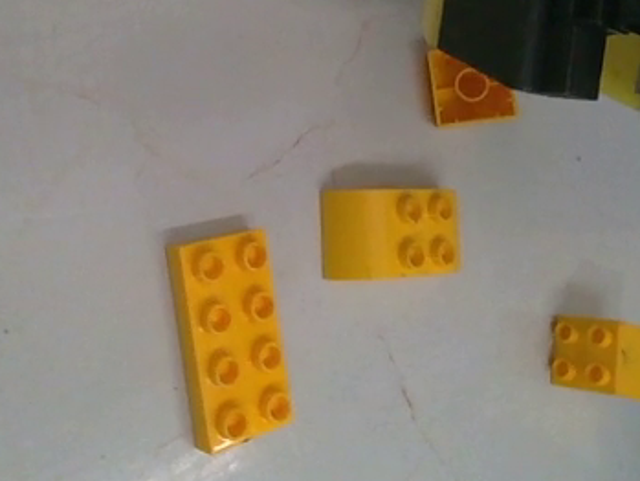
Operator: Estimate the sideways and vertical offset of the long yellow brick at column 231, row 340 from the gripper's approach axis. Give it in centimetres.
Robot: 1.5 cm left, then 8.2 cm down
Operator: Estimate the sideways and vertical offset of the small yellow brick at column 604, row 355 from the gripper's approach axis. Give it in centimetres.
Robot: 14.1 cm right, then 14.9 cm down
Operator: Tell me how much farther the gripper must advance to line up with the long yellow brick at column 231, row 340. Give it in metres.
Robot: 0.105 m
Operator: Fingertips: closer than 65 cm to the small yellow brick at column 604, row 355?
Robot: yes
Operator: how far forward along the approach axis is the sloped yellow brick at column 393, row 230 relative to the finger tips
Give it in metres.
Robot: 0.146 m
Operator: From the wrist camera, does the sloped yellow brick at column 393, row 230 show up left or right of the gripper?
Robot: right
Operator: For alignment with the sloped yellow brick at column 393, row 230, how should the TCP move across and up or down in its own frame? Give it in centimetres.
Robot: 3.9 cm right, then 6.8 cm down
